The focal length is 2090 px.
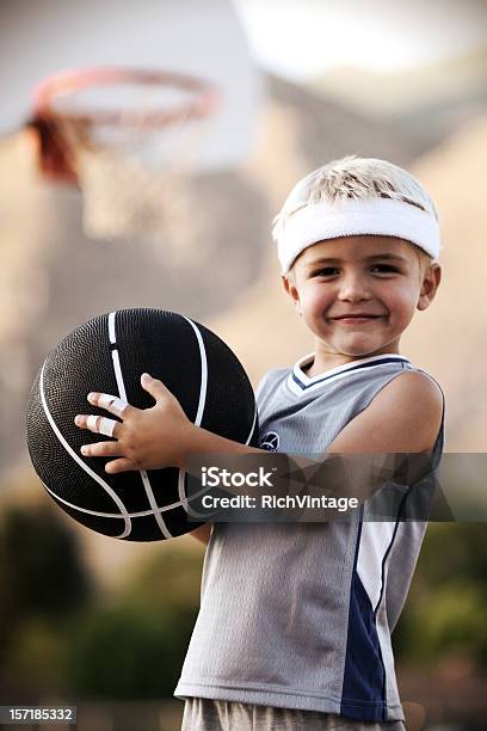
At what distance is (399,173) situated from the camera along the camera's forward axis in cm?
301

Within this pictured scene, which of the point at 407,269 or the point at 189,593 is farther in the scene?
the point at 189,593

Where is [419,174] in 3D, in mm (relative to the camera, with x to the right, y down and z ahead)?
(1402, -1516, 16644)

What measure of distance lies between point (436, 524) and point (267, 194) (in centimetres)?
353

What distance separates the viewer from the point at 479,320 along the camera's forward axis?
52.6 ft

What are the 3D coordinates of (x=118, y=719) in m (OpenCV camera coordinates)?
(-0.80, 2.27, 13.38)

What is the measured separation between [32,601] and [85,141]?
397 centimetres

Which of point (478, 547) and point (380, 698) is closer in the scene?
point (380, 698)

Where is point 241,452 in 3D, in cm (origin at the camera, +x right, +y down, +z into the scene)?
(0, 11, 270)

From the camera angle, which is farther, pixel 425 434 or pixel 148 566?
pixel 148 566

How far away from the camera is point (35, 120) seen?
13.0 meters

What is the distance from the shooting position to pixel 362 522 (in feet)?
9.06

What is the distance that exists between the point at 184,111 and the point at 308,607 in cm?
1081

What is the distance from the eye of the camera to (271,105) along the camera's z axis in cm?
1749

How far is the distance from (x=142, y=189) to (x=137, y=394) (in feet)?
39.1

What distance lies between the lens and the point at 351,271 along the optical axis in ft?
9.36

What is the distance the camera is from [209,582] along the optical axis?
2863 millimetres

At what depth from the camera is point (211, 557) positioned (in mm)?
2907

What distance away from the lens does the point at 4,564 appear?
1578 cm

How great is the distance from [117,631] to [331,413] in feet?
42.1

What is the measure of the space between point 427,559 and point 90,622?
2574 millimetres
